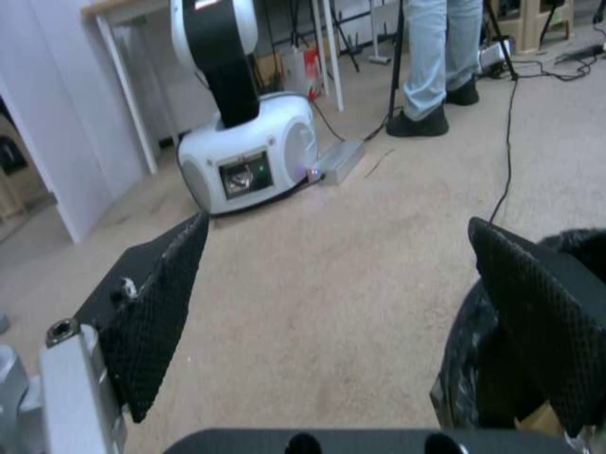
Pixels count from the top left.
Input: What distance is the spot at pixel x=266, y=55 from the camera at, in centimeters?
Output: Looking through the camera, the spot at pixel x=266, y=55 is about 339.3 centimeters away.
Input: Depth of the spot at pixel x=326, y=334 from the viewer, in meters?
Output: From where the picture was taken, the spot at pixel x=326, y=334 is about 0.610 meters away.
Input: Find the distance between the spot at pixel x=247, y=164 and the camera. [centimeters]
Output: The spot at pixel x=247, y=164 has a depth from the camera of 105.0 centimeters.
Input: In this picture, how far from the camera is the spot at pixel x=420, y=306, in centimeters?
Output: From the lens, the spot at pixel x=420, y=306 is about 60.0 centimeters away.
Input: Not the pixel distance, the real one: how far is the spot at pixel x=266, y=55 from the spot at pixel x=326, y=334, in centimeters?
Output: The distance separating the spot at pixel x=266, y=55 and the spot at pixel x=326, y=334 is roughly 323.0 centimeters.
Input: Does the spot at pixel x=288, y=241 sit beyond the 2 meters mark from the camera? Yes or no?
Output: No.
